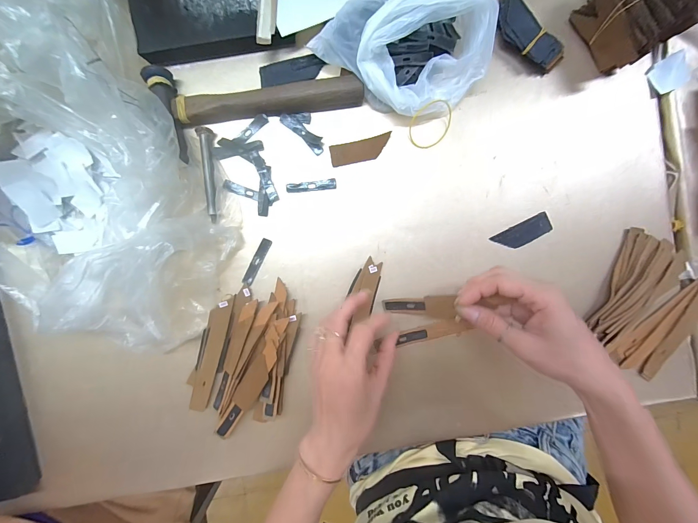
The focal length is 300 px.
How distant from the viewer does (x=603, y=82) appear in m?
0.325

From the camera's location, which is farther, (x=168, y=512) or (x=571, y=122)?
(x=168, y=512)

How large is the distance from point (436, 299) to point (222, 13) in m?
0.349

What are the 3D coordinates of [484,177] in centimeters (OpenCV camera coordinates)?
(14.7, -9.1, 32.6)

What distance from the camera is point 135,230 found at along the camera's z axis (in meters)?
0.272

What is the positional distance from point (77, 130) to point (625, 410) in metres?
0.497

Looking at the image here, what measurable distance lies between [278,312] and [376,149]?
201mm

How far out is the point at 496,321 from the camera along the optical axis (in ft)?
0.878

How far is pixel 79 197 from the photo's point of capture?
0.296 meters

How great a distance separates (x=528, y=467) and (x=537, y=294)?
21.6 cm

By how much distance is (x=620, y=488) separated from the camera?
257 millimetres

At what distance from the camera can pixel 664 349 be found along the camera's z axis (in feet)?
1.081

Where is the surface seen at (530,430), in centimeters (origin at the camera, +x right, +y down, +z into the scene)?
(22.4, 20.8, 37.2)

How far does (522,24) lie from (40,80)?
0.426 meters

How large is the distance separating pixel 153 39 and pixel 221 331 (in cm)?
29.3

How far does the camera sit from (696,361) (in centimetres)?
33.8

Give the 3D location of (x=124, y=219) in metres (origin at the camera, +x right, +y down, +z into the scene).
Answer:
(-0.202, -0.038, 0.271)

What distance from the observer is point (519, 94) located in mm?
326

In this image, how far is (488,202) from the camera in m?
0.326

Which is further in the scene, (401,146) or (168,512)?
(168,512)

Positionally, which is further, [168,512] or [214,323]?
[168,512]
